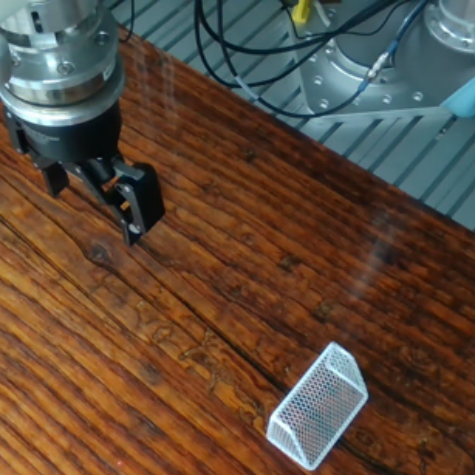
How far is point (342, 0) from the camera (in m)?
0.958
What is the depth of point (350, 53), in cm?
98.9
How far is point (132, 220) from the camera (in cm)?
58.9
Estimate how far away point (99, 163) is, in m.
0.545
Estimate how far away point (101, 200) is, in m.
0.577
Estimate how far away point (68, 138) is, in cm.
51.0
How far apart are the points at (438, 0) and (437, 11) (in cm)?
1.4
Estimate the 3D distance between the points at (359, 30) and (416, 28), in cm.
8.7
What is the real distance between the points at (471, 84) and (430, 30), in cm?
8.1
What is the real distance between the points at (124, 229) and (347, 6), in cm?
52.6
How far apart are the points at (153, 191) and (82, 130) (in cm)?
7.9
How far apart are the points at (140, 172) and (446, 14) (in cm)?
47.3
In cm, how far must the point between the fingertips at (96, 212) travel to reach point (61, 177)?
4.6
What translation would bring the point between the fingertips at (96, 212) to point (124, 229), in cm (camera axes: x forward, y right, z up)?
-4.2, 3.1, -1.8
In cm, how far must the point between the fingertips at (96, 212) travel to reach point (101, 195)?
7.9
